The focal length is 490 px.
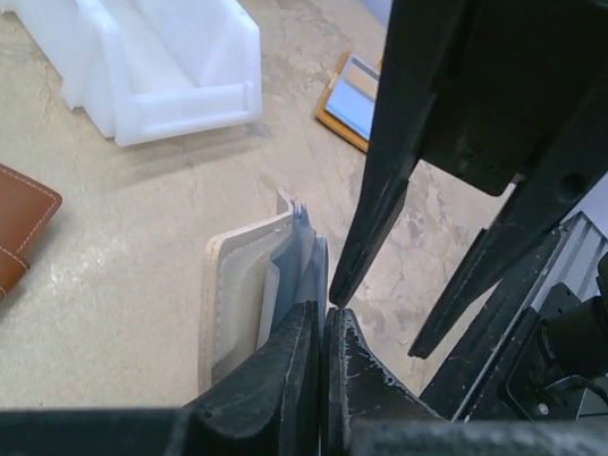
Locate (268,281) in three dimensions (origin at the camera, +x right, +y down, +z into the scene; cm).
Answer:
(-0.8, 1.3, 11.6)

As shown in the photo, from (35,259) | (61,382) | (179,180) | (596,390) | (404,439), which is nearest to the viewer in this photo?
(404,439)

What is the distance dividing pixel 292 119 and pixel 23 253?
0.265 metres

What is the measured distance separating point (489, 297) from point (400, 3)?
369 millimetres

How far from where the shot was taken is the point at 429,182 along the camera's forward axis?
51.3 centimetres

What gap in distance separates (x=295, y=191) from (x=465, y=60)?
0.863 ft

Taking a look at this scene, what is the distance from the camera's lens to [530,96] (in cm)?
14.0

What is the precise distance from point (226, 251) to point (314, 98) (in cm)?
41.5

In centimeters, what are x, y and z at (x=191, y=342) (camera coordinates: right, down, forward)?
(-6.4, 6.6, 28.7)

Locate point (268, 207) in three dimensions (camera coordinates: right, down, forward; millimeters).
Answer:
(-26, -16, 378)

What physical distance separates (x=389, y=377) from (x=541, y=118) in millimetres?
97

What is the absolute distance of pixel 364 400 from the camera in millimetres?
77

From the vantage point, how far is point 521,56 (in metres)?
0.137

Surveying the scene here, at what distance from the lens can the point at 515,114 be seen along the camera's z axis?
0.144 meters

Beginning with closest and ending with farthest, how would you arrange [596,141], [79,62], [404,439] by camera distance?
1. [404,439]
2. [596,141]
3. [79,62]

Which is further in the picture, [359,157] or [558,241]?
[558,241]

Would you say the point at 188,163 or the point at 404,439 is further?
the point at 188,163

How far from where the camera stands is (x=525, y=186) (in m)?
0.149

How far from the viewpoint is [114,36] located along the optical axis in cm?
28.6

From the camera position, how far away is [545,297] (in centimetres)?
49.0

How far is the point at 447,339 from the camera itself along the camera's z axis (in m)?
0.392

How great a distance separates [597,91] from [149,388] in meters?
0.243

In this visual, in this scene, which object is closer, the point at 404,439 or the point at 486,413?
the point at 404,439
